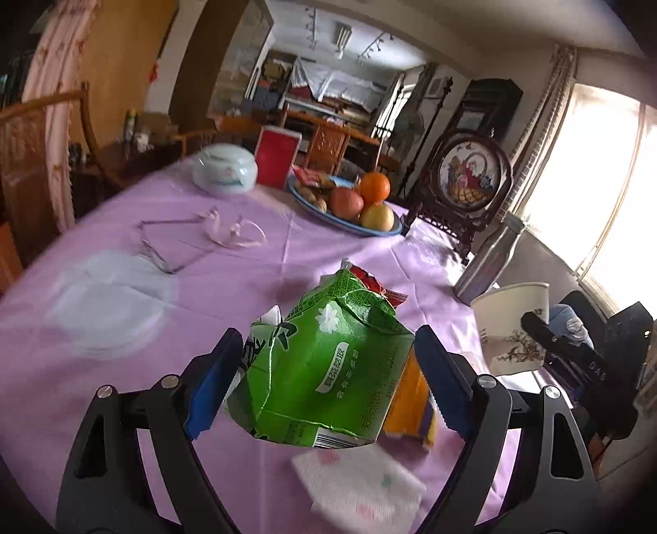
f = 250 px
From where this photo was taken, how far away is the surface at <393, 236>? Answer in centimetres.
60.2 cm
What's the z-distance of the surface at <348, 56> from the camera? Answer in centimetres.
365.6 cm
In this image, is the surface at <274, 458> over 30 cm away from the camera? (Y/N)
N
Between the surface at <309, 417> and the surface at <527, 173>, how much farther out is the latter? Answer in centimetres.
98.3 cm
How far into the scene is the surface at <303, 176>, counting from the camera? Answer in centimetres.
57.9 cm
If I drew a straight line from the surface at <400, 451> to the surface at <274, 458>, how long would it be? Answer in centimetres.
11.6 cm
